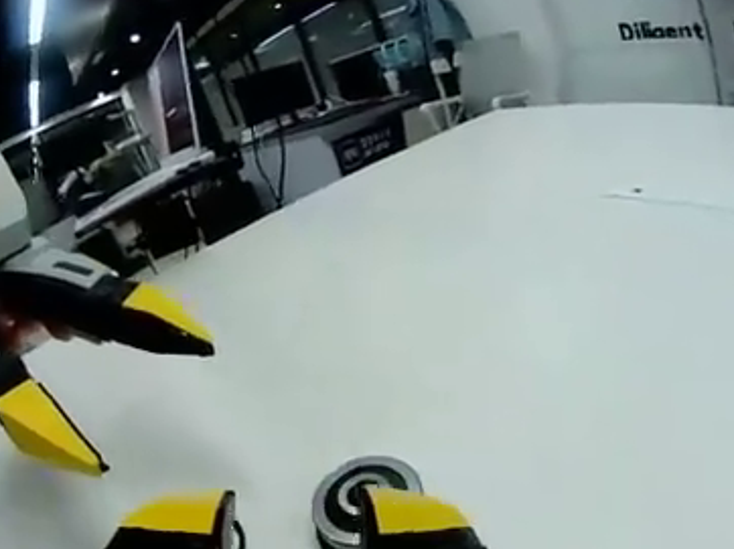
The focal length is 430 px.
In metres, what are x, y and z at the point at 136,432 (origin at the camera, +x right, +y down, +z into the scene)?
(-0.144, 0.103, 0.234)

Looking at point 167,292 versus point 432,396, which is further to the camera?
point 167,292

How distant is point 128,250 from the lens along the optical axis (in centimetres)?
326.3

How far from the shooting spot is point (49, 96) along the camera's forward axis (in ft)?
10.991

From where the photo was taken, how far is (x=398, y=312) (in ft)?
0.971

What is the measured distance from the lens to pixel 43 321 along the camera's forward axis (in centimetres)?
18.2

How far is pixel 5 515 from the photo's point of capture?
167mm

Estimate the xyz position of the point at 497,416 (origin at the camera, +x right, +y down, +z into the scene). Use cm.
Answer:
(6.3, 6.5, 18.8)

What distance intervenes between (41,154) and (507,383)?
487.6 cm

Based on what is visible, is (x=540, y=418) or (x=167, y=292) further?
(x=167, y=292)

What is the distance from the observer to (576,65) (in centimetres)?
104.5

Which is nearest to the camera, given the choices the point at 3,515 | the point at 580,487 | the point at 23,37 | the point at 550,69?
the point at 580,487

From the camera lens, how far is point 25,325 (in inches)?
7.47

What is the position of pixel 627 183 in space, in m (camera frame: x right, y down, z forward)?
(0.286, -0.098, 0.396)

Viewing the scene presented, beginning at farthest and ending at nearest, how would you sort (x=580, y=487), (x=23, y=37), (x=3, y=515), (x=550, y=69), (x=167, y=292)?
(x=23, y=37) > (x=550, y=69) > (x=167, y=292) > (x=3, y=515) > (x=580, y=487)

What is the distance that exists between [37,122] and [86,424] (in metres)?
4.895

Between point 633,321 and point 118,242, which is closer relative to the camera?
point 633,321

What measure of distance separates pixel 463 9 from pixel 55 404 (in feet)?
9.117

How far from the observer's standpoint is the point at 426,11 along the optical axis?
215.9cm

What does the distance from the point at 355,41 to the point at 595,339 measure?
3.847m

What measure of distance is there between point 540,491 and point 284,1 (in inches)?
175.60

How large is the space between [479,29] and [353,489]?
2683 mm

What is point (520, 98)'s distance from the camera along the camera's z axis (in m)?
2.081
